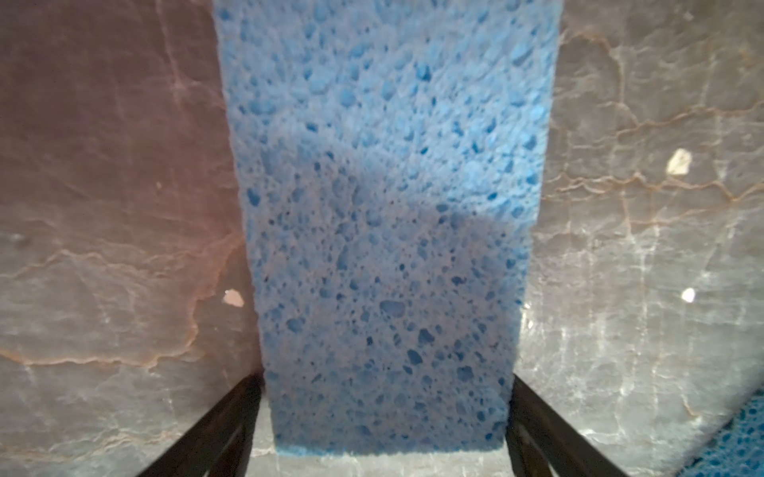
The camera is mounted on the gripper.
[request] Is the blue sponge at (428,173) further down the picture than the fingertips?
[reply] No.
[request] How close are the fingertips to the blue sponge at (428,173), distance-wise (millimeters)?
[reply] About 72 millimeters.
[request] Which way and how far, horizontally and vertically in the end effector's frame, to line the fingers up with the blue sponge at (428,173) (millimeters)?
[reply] 13 millimeters to the right / 70 millimeters up.
